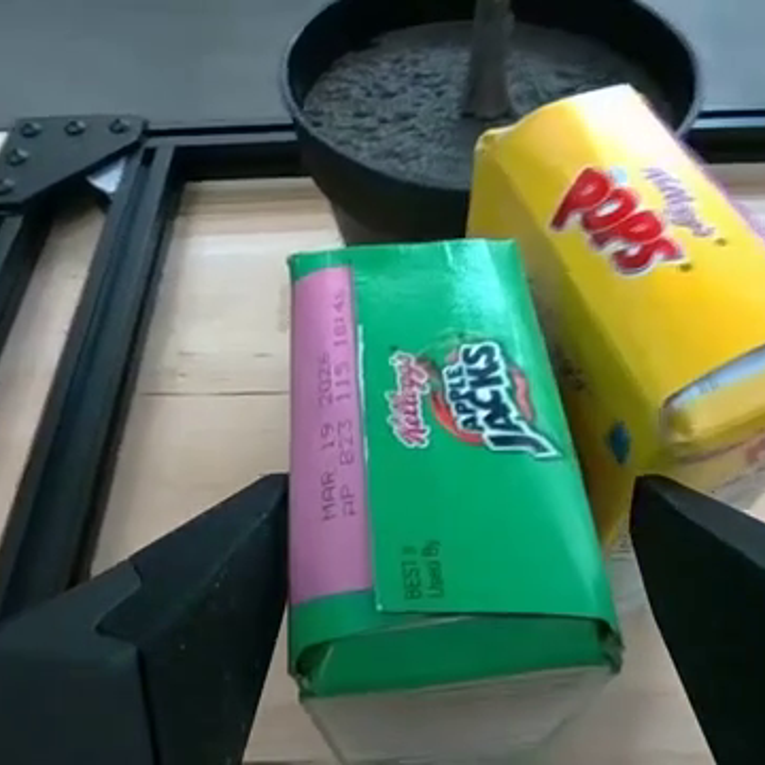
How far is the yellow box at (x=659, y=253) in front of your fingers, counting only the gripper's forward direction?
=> 1.6 cm along the approach axis.
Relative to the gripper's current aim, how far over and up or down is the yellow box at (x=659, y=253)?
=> Jog 3.0 cm to the right and 3.8 cm up.
